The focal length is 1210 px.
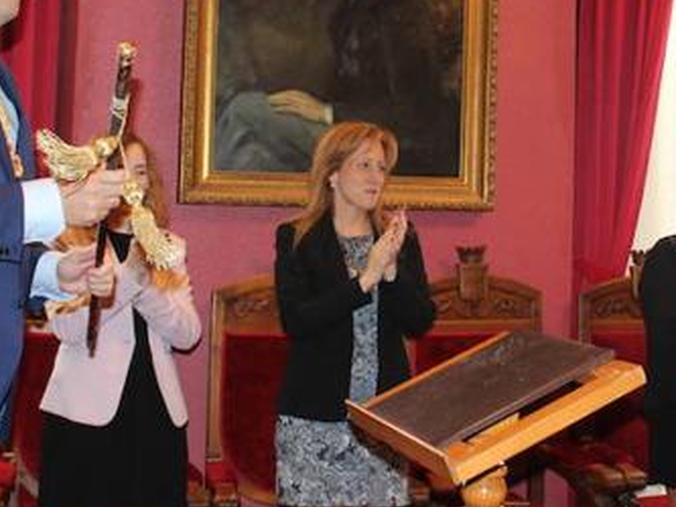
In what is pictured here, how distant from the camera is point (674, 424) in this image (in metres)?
3.93

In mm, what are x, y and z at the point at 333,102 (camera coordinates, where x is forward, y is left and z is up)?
(4808, 16, 603)

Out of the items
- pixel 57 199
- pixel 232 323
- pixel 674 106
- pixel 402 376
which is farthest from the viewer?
pixel 674 106

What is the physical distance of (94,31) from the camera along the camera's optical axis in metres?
4.59

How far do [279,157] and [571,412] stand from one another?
2.72 metres

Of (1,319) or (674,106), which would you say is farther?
(674,106)

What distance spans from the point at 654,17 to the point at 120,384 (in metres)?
3.18

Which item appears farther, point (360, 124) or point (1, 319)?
point (360, 124)

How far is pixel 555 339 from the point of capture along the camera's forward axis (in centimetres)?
255

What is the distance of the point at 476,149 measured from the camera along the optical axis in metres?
4.98

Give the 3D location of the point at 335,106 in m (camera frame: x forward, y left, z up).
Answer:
(4.81, 0.01, 0.59)

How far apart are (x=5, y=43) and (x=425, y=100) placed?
5.41 ft

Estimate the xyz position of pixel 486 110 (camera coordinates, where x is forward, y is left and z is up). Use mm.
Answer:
(4971, -614, 593)

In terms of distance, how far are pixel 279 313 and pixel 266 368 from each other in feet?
1.39

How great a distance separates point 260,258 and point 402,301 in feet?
3.79

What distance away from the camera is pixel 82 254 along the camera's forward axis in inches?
91.5

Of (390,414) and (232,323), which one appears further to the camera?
(232,323)

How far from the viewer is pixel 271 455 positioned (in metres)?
4.44

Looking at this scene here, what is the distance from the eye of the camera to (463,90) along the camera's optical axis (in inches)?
196

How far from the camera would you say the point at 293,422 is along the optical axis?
376 centimetres

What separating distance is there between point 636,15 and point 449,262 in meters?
1.50

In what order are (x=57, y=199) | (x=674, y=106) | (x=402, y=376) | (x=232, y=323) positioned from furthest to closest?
(x=674, y=106), (x=232, y=323), (x=402, y=376), (x=57, y=199)

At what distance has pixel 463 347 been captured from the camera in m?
4.74
